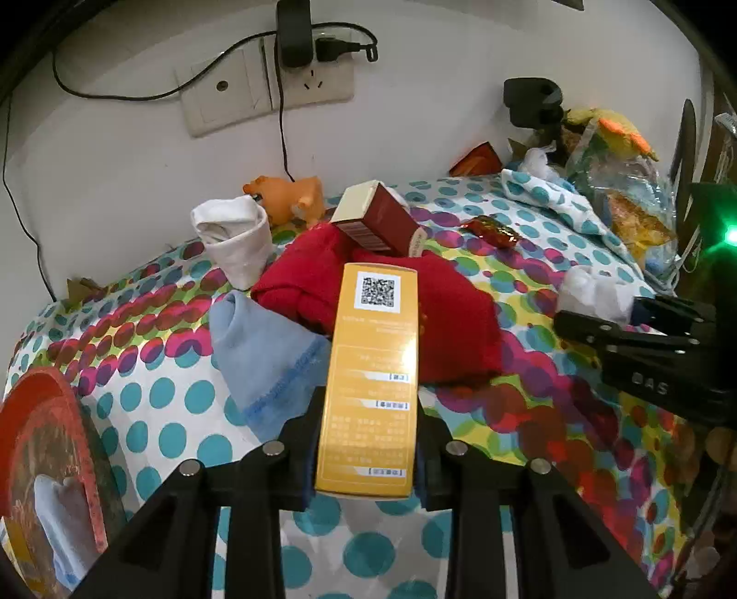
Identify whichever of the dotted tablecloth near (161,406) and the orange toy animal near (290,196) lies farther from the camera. The orange toy animal
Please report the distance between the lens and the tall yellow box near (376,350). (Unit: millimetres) 95mm
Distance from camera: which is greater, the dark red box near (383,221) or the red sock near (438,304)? The dark red box
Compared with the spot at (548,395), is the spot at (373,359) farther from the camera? No
